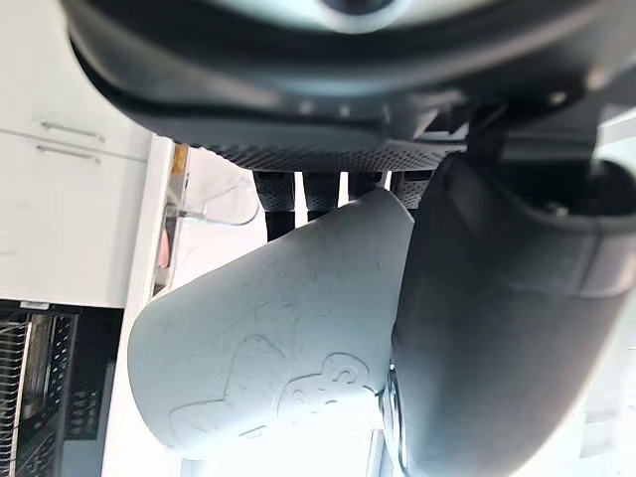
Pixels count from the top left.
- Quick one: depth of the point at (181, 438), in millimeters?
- 86 millimeters.
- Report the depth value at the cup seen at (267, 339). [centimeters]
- 8.2 centimeters.
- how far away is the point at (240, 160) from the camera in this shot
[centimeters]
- 7.5 centimeters.
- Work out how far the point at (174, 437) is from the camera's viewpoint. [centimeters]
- 8.7 centimeters.
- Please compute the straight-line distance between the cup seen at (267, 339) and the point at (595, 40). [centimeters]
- 8.5 centimeters.
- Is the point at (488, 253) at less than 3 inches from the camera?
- Yes.
